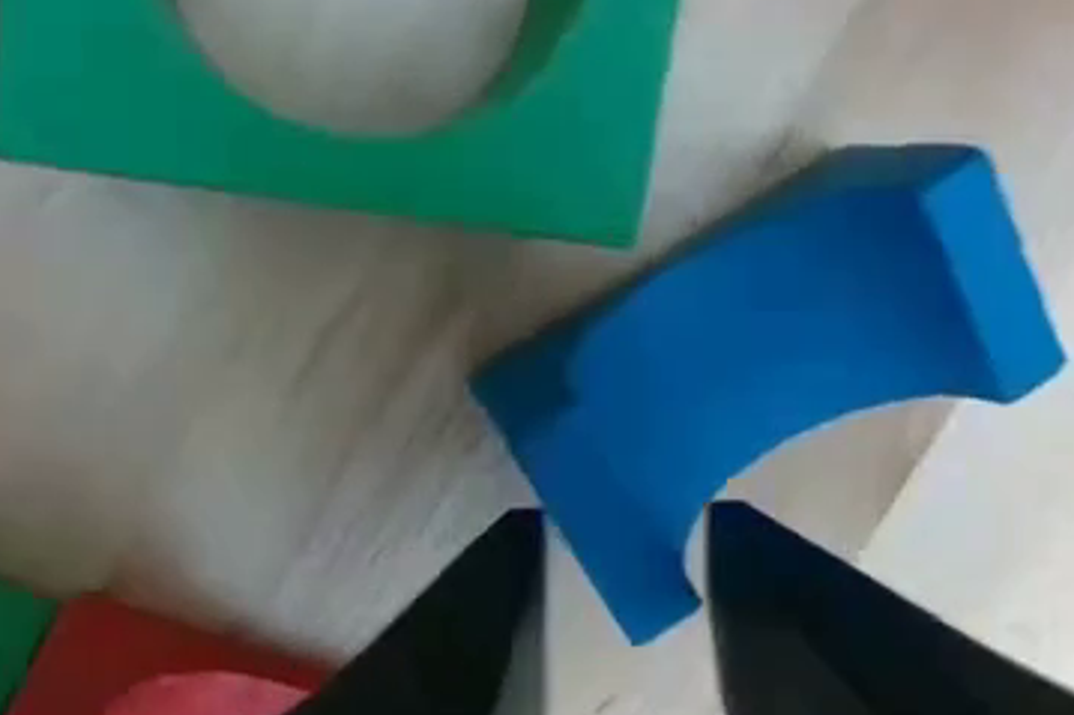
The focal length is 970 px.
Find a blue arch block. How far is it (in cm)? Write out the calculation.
Position in the image: (854, 300)
Opposite edges: (548, 513), (1015, 228)
Span in the image = sqrt((1015 - 548)**2 + (513 - 228)**2) = 547 px
Actual span ~ 5.8 cm
Distance = focal length * actual span / span in the image = 970 * 5.8 / 547 = 10.3 cm
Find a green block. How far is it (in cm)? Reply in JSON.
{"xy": [115, 103], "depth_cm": 8.3}
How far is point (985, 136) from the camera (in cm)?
13.3
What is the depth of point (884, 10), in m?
0.126
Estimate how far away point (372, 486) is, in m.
0.125
